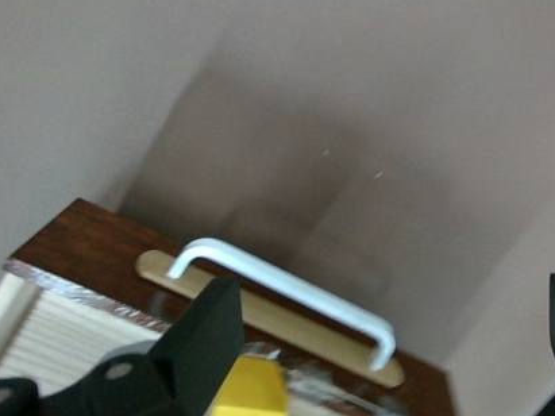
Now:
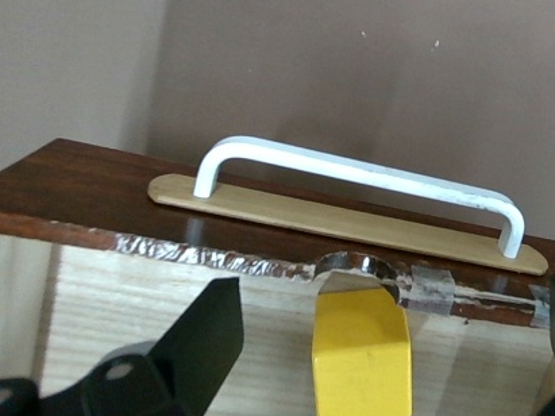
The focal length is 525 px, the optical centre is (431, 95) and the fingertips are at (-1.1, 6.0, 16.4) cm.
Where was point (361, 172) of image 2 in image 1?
[289, 288]
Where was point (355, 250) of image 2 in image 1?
[268, 343]
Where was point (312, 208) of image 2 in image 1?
[248, 300]
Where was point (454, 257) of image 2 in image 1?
[336, 361]
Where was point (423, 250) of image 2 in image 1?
[316, 351]
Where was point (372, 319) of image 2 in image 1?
[265, 389]
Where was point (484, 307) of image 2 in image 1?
[345, 406]
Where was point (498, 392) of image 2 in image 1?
out of view
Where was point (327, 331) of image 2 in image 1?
[232, 388]
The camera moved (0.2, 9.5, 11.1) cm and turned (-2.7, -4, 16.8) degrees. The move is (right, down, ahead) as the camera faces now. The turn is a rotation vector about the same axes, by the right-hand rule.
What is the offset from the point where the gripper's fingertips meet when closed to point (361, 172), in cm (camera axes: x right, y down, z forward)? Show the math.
In image 1: (289, 288)
Lens distortion: small
Corrected for the turn = (289, 288) rotated by (2.7, 4, -16.8) degrees = (385, 285)
Parallax in y = 285 - 172 = 113 px
Pixels from centre = 285 - 95 = 190 px
Depth = (focal length * move down - pixels from centre * move ahead) / parallax = (525 * 9.5 - 190 * 11.1) / 113 = (4987.5 - 2109) / 113 = 2878.5 / 113 = 25.5 cm
Right of the camera = (x - centre x) * depth / focal length = (361 - 431) * 25.5 / 525 = -3.4 cm
Down from the camera = (y - centre y) * depth / focal length = (172 - 95) * 25.5 / 525 = 3.7 cm
Offset = (right, down, depth) - fingertips = (-3.4, 3.7, 25.5) - (-1.1, 6.0, 16.4) = (-2.3, -2.3, 9.1) cm
Between the fingers? no
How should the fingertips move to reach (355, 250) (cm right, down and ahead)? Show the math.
In image 1: (268, 343)
Lens distortion: small
Corrected for the turn = (268, 343) rotated by (2.7, 4, -16.8) degrees = (382, 340)
Parallax in y = 340 - 250 = 90 px
Pixels from centre = 340 - 95 = 245 px
Depth = (focal length * move down - pixels from centre * move ahead) / parallax = (525 * 9.5 - 245 * 11.1) / 90 = (4987.5 - 2719.5) / 90 = 2268 / 90 = 25.2 cm
Right of the camera = (x - centre x) * depth / focal length = (355 - 431) * 25.2 / 525 = -3.6 cm
Down from the camera = (y - centre y) * depth / focal length = (250 - 95) * 25.2 / 525 = 7.4 cm
Offset = (right, down, depth) - fingertips = (-3.6, 7.4, 25.2) - (-1.1, 6.0, 16.4) = (-2.5, 1.4, 8.8) cm
Between the fingers? no
